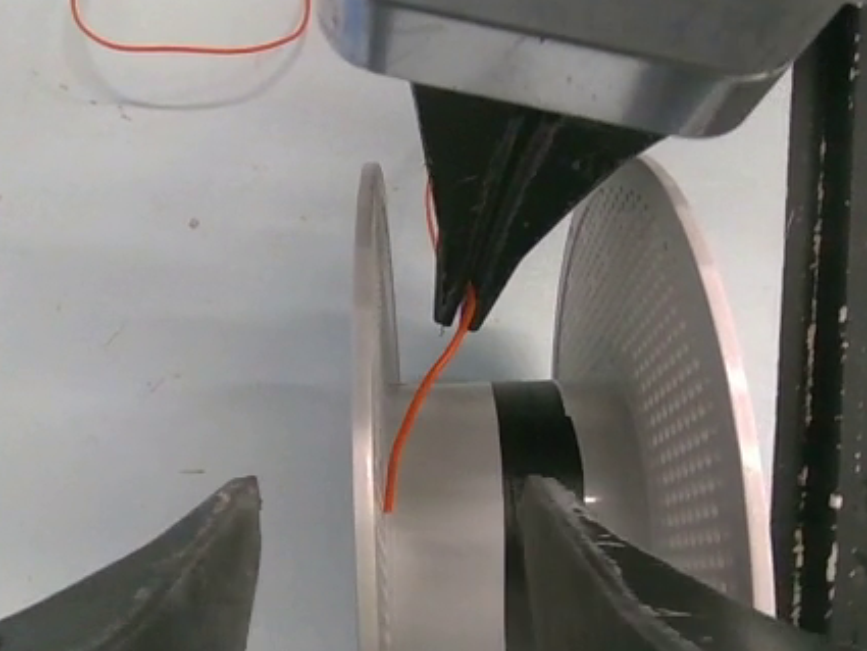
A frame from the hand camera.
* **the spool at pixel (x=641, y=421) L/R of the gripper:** Right
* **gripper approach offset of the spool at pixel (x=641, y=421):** 3.5 cm
